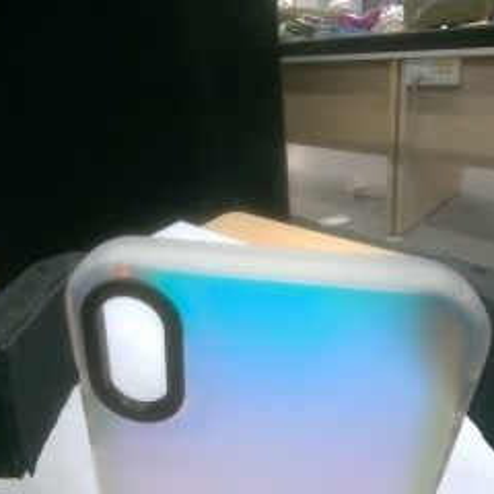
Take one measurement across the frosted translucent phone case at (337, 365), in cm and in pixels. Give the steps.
Real size ≈ 7.2 cm
Edge pixels: (79, 365), (480, 365)
Size in pixels = 480 - 79 = 401 px
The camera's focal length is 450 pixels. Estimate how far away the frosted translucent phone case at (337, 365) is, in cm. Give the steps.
Depth = focal length * real size / size in pixels = 450 * 7.2 / 401 = 8.1 cm
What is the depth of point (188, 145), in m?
1.53
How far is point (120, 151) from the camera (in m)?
1.34
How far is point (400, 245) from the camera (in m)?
1.71
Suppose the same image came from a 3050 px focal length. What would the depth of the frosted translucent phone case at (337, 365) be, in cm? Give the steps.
Depth = focal length * real size / size in pixels = 3050 * 7.2 / 401 = 54.8 cm
